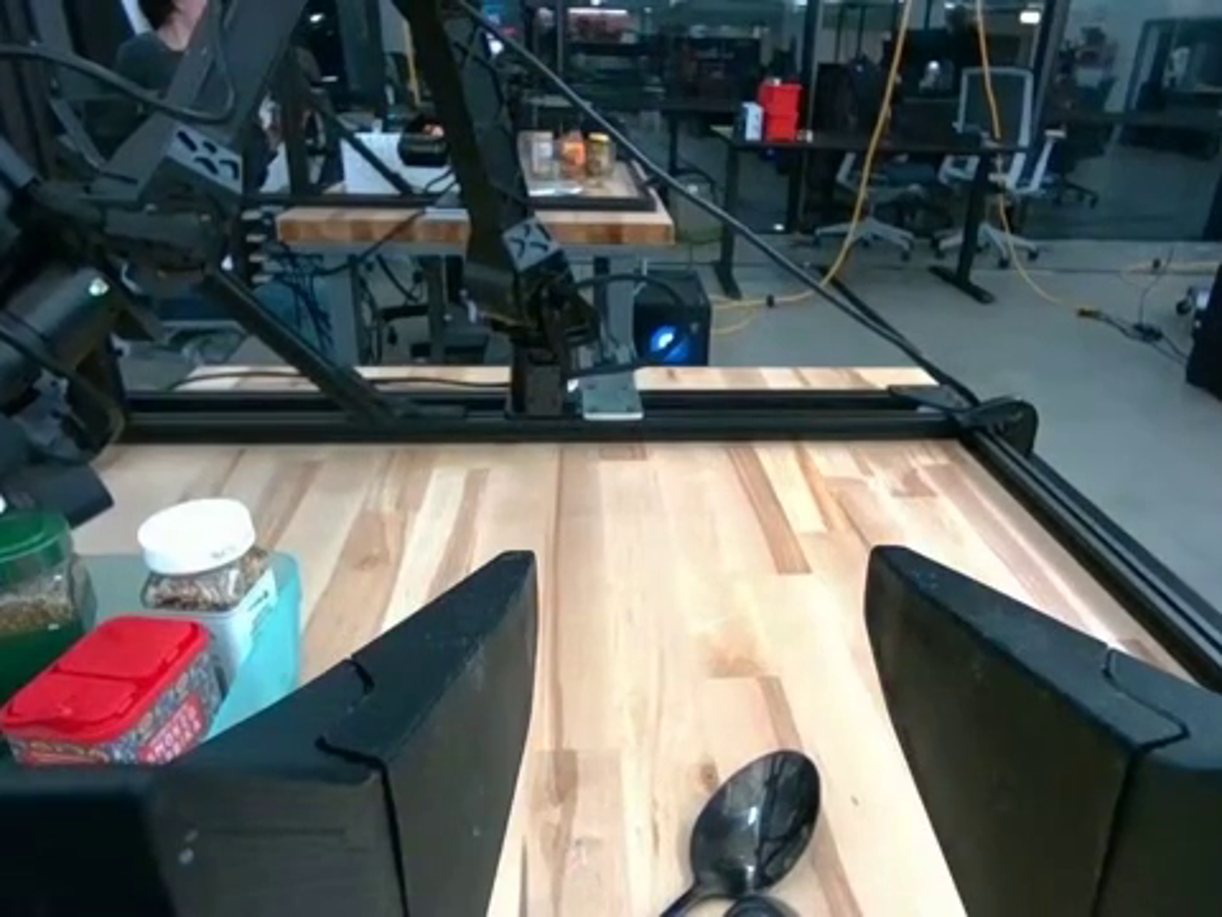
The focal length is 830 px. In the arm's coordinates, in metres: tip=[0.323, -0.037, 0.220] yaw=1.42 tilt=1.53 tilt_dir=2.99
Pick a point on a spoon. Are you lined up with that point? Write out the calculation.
Spoon: pixel (752, 821)
Spot straight below the gripper: below the picture
Offset right in the picture ≈ 0.035 m
Offset up in the picture ≈ 0.165 m
Picture right, in the arm's axes = (cos(yaw), sin(yaw)) = (cos(1.42), sin(1.42)) = (0.150, 0.989)
Picture up, in the arm's axes = (-sin(yaw), cos(yaw)) = (-0.989, 0.150)
Move = offset right × picture right + offset up × picture up = 0.035 × (0.150, 0.989) + 0.165 × (-0.989, 0.150) = (-0.158, 0.059) m
New position = tip + move = (0.323, -0.037) + (-0.158, 0.059) = (0.165, 0.022) m
Distance to move = √((-0.158)² + 0.059²) = 0.169 m
Lined up (within 0.02 m)? 0.169 ≥ 0.02, so no
